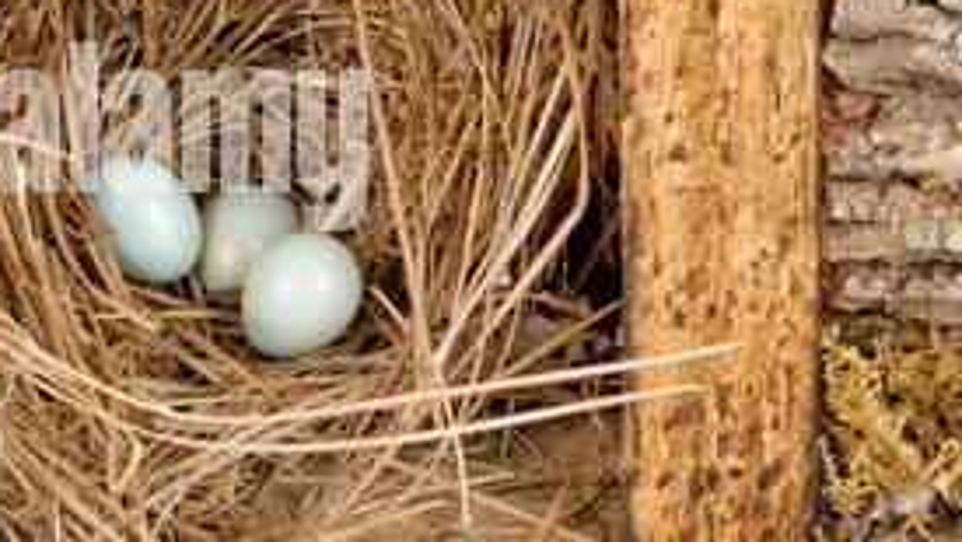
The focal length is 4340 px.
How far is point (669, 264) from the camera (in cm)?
61.3
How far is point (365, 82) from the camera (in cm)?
66.3
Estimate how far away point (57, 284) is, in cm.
64.5
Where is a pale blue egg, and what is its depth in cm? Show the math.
Location: (302, 295)
Edges: (257, 347), (344, 246)
Size in pixels = sqrt((344 - 257)^2 + (347 - 246)^2) = 133 px
True size: about 2.0 cm
Depth = focal length * true size / size in pixels = 4340 * 2.0 / 133 = 65.3 cm
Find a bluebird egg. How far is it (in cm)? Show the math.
Location: (148, 218)
Edges: (117, 159), (176, 277)
Size in pixels = sqrt((176 - 117)^2 + (277 - 159)^2) = 132 px
True size: about 2.0 cm
Depth = focal length * true size / size in pixels = 4340 * 2.0 / 132 = 65.8 cm
